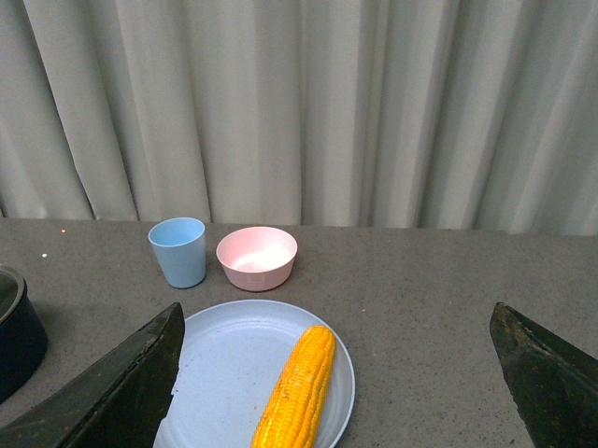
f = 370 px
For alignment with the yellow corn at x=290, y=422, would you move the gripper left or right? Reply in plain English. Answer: The yellow corn at x=290, y=422 is positioned to the gripper's left.
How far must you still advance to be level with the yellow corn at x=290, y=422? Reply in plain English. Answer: In the pointing direction, the distance still to close between the jaws and the yellow corn at x=290, y=422 is 11.5 cm.
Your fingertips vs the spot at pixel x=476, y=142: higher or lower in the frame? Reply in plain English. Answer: The fingertips are lower in the frame.
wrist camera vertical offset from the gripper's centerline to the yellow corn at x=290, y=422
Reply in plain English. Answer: Looking through the wrist camera, the vertical separation between the gripper's forward line and the yellow corn at x=290, y=422 is 23.3 cm down.
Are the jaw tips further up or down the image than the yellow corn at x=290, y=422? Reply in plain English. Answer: The jaw tips are further up in the image.
